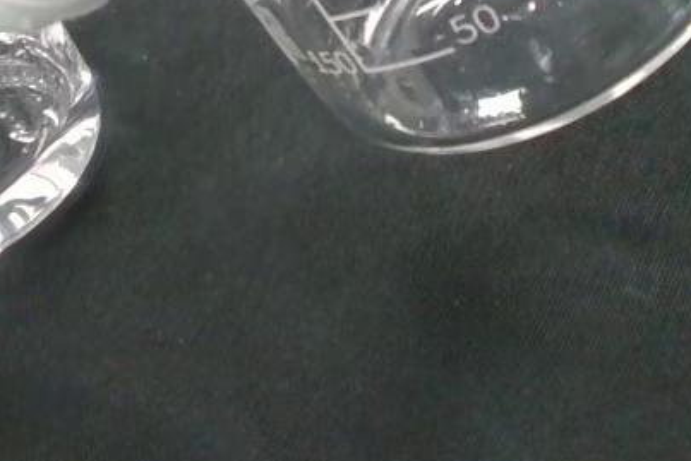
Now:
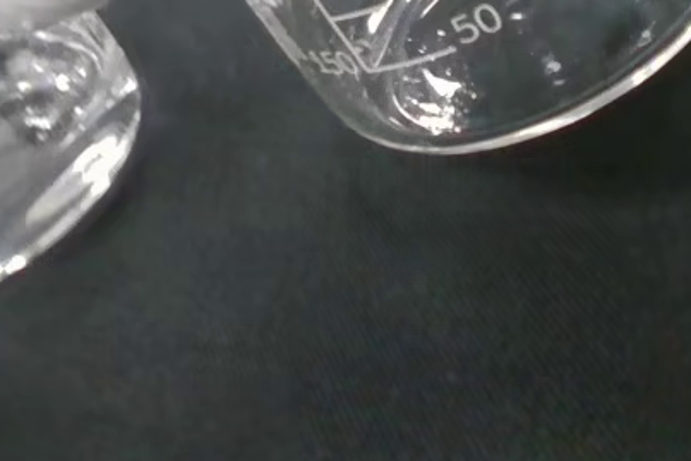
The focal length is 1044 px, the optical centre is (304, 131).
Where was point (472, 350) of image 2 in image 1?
[378, 360]
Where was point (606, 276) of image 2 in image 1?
[481, 310]
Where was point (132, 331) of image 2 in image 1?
[102, 320]
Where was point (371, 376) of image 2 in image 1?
[300, 374]
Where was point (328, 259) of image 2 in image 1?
[267, 274]
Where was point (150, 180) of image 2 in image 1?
[112, 186]
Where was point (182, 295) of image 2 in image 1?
[144, 293]
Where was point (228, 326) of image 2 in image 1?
[184, 323]
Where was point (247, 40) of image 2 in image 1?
[197, 62]
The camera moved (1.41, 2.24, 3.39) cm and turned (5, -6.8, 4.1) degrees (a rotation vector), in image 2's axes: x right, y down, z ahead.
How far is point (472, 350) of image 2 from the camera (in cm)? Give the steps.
Same point in image 1: (378, 360)
Lens distortion: small
Without the rotation = (378, 360) rotated by (-5, 6.8, -4.1) degrees = (528, 452)
Disparity in y = 452 - 350 = 102 px
Pixels from centre = 452 - 131 = 321 px
Depth = (focal length * move down - pixels from centre * move ahead) / disparity = (1044 * 2.24 - 321 * 3.39) / 102 = (2338.56 - 1088.19) / 102 = 1250.37 / 102 = 12.3 cm
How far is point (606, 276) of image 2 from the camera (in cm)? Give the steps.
Same point in image 1: (481, 310)
Lens distortion: small
Without the rotation = (481, 310) rotated by (-5, 6.8, -4.1) degrees = (633, 394)
Disparity in y = 394 - 276 = 118 px
Pixels from centre = 394 - 131 = 263 px
Depth = (focal length * move down - pixels from centre * move ahead) / disparity = (1044 * 2.24 - 263 * 3.39) / 118 = (2338.56 - 891.57) / 118 = 1446.99 / 118 = 12.3 cm
